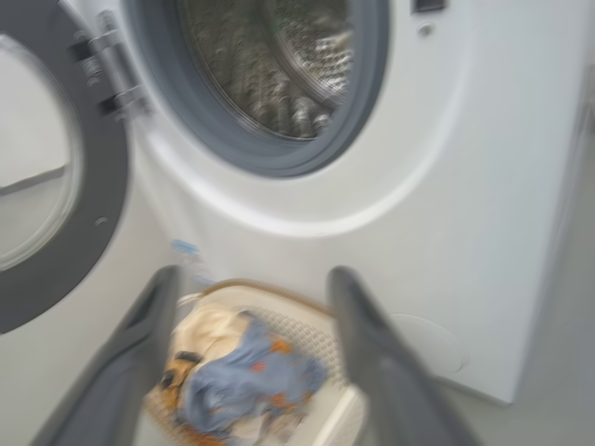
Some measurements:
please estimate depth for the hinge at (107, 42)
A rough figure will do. ~44 cm
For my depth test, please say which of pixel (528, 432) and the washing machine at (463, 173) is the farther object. Pixel (528, 432)
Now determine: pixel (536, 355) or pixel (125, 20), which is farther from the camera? Pixel (536, 355)
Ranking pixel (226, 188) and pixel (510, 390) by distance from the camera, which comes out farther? Pixel (226, 188)
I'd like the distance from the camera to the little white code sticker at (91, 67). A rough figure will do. ~44 cm
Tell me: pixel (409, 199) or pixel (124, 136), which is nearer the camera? Pixel (409, 199)
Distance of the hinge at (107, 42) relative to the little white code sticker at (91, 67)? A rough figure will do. ~4 cm
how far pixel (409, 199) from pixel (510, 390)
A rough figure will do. ~25 cm
